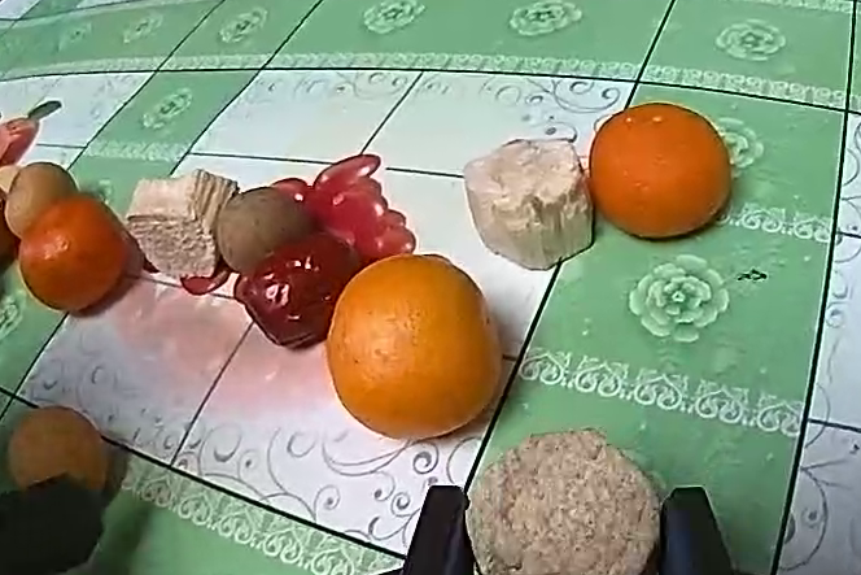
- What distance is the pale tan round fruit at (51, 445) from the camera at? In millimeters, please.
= 147
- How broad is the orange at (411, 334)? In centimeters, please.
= 3.1
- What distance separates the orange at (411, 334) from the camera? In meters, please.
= 0.138
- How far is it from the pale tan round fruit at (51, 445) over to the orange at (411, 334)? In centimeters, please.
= 8.8
